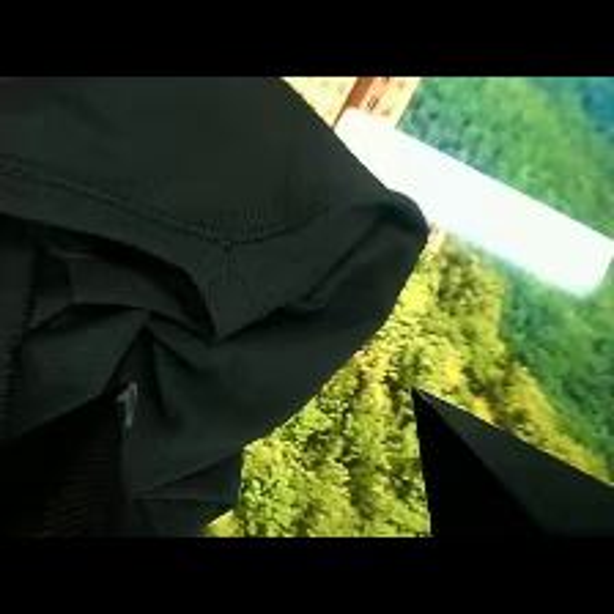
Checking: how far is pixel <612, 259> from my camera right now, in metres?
0.328
